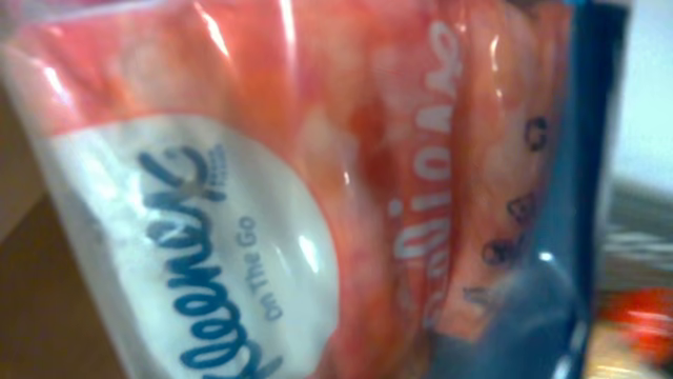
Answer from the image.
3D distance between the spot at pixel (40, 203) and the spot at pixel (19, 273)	0.10 meters.
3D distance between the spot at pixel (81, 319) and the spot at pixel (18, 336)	0.07 meters.
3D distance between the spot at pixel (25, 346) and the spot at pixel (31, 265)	0.11 meters.
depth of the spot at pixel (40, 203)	0.50 meters.
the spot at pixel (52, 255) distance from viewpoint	0.47 meters.
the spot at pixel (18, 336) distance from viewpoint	0.41 meters.
